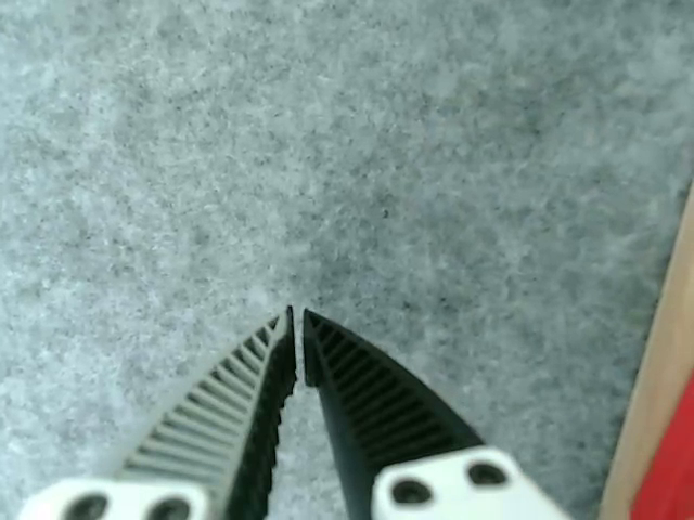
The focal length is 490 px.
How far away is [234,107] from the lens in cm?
13.8

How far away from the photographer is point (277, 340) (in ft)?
0.370

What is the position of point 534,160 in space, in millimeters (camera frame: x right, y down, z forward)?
(53, -28, 137)

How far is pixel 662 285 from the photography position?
0.138m

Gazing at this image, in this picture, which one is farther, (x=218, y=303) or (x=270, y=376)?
(x=218, y=303)

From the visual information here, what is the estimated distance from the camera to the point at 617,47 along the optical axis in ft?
0.436

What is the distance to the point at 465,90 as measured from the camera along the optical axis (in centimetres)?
13.6

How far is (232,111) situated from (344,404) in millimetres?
89

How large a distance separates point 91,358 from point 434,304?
0.342 feet

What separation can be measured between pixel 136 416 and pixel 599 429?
13.8cm

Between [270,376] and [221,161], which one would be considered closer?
[270,376]

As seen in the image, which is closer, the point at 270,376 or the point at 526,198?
the point at 270,376

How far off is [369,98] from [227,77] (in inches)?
1.59

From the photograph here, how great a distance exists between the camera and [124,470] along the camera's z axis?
0.257ft

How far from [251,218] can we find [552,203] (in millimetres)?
85

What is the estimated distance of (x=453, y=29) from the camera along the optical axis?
13.4cm

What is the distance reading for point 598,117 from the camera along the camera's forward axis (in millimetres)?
135

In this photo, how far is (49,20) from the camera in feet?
0.456

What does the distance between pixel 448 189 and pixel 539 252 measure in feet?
0.104

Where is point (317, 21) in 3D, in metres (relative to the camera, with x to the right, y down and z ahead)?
(-0.008, -0.066, 0.135)

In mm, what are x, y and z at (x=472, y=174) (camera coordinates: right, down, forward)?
(36, -24, 138)
